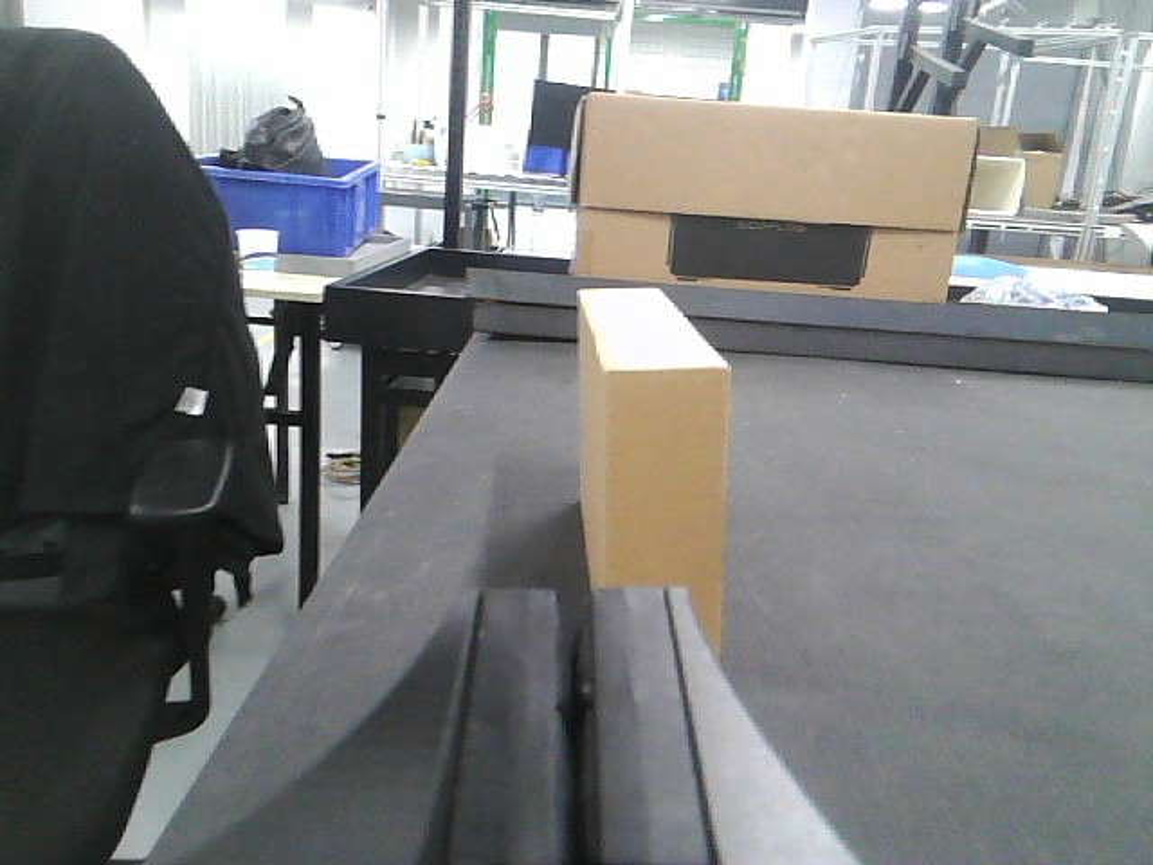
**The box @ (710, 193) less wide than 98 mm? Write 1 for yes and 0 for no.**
0

